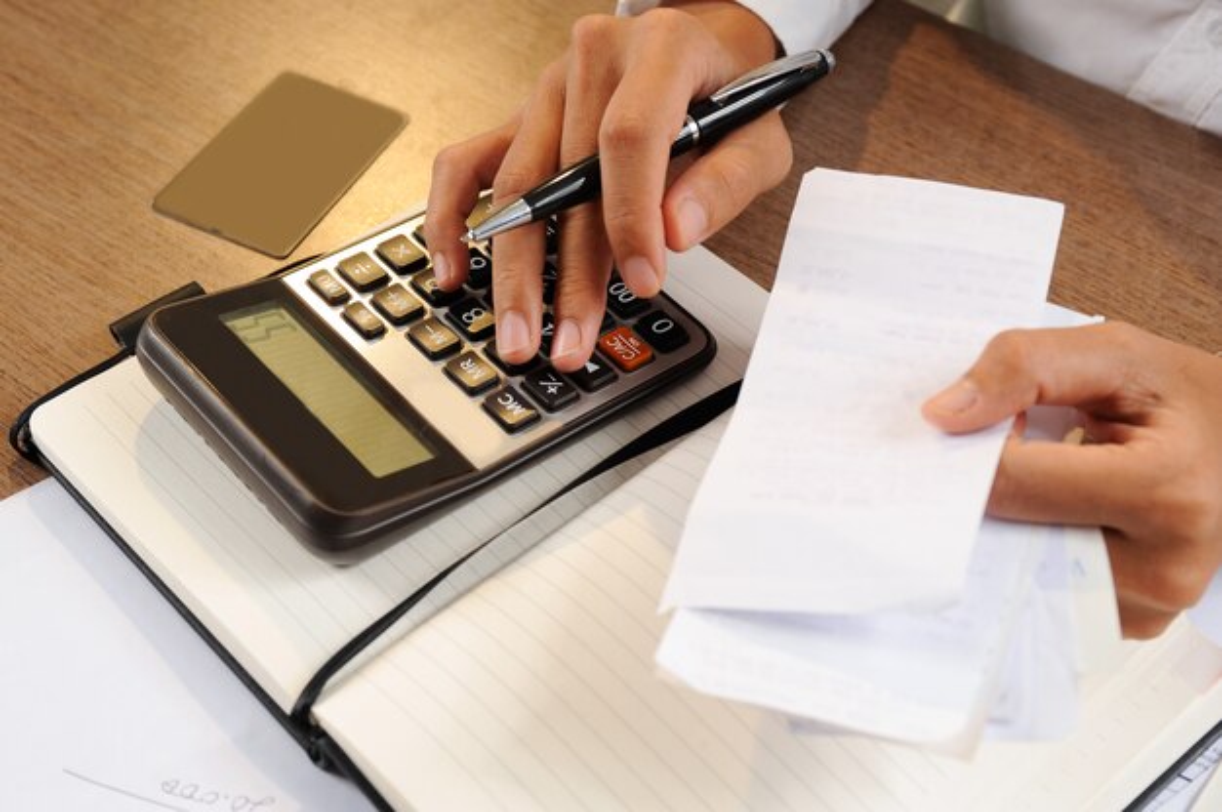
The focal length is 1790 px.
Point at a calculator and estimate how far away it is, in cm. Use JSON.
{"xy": [391, 383], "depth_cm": 52.1}
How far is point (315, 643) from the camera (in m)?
0.480
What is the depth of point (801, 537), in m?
0.436
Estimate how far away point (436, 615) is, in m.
0.486
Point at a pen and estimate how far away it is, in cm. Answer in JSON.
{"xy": [693, 133], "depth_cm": 55.9}
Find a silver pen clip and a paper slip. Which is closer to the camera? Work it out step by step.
Silver pen clip: at (773, 73), depth: about 57.6 cm
Paper slip: at (859, 401), depth: about 46.4 cm
Comparison: 46.4 < 57.6
Closer to the camera: paper slip
